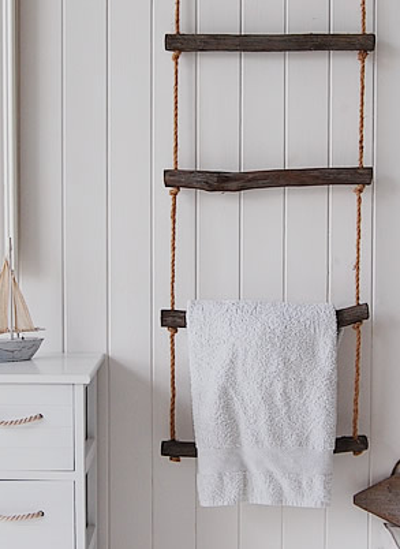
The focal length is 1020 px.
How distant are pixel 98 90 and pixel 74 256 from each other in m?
0.36

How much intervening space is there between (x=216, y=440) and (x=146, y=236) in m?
0.46

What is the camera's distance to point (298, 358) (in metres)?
2.10

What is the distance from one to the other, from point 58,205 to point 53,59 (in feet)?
1.03

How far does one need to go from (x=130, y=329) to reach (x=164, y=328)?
0.07m

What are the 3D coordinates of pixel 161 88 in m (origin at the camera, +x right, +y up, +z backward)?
(-0.08, 0.40, -2.20)

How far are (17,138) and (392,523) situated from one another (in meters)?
1.15

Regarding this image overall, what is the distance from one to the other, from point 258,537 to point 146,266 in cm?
65

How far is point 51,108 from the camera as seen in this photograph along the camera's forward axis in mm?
2217

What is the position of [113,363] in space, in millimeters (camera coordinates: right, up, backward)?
(-188, -196, -2252)

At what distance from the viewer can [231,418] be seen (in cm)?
213

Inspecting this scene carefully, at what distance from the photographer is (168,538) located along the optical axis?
2.27 m

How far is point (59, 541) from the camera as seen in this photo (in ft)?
6.59

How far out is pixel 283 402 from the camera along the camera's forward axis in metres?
2.11

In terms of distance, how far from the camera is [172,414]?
2.22 metres

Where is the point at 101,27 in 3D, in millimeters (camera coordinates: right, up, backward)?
(-210, 528, -2199)

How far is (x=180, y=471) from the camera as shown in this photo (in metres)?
2.27

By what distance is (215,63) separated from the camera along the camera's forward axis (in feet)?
7.18
